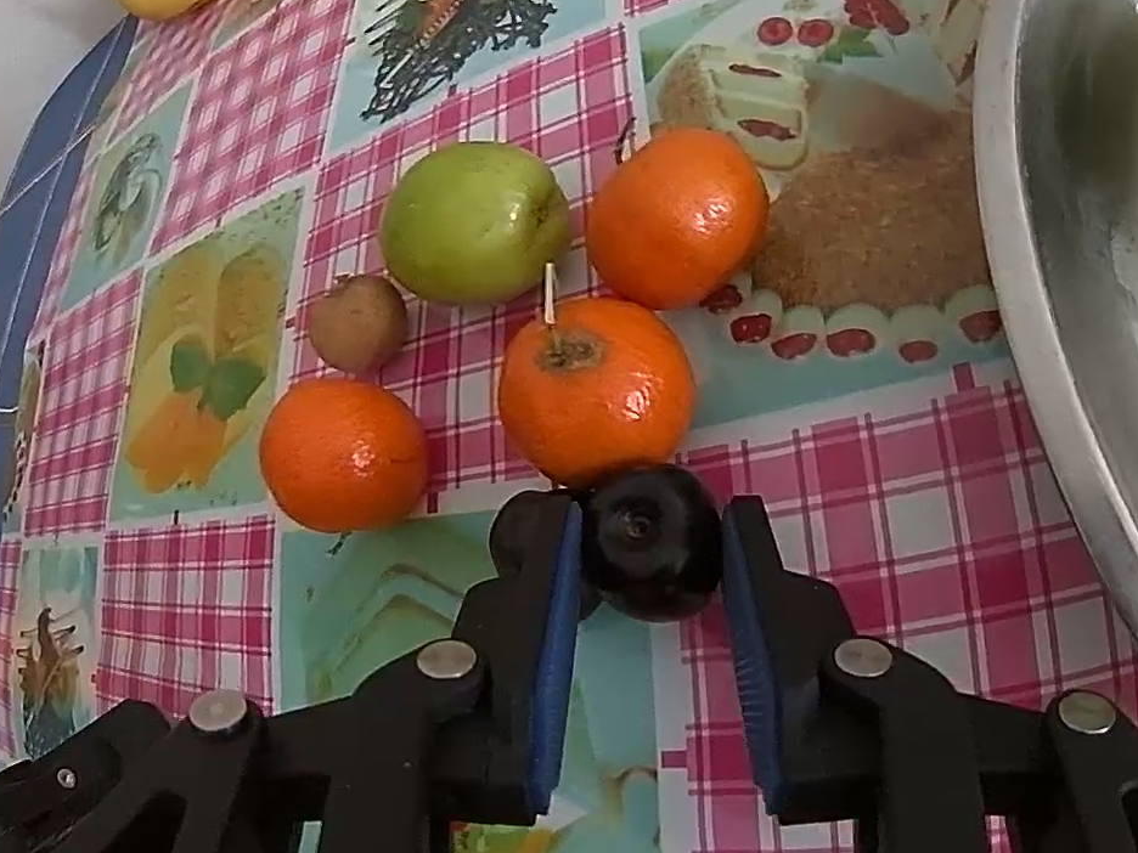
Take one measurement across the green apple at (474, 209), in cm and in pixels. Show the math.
Real size ≈ 3.7 cm
Endpoints: (474, 141), (474, 308)
Size in pixels = 308 - 141 = 167 px
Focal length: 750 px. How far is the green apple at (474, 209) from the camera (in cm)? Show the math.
Distance from the camera = focal length × real size / size in pixels = 750 × 3.7 / 167 = 16.6 cm
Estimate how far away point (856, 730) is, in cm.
6.9
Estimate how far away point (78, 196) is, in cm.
38.0
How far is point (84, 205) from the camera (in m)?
0.366
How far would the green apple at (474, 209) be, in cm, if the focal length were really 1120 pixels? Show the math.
Distance from the camera = focal length × real size / size in pixels = 1120 × 3.7 / 167 = 24.8 cm
